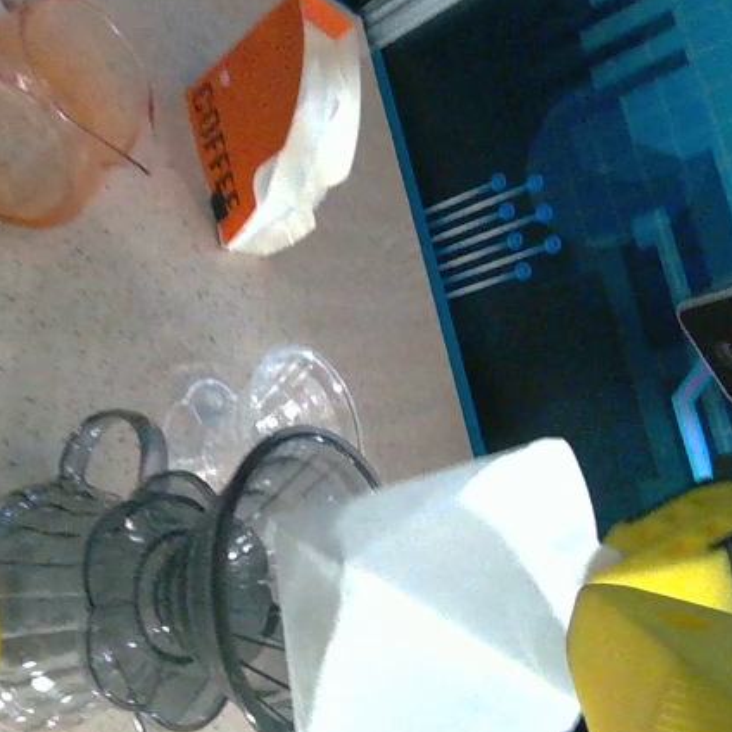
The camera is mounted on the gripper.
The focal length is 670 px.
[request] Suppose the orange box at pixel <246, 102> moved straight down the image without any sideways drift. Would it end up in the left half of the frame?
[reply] yes
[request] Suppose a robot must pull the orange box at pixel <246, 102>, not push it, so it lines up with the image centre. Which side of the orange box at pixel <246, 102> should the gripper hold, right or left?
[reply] right
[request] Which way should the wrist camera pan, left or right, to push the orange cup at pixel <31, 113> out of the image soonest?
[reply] right
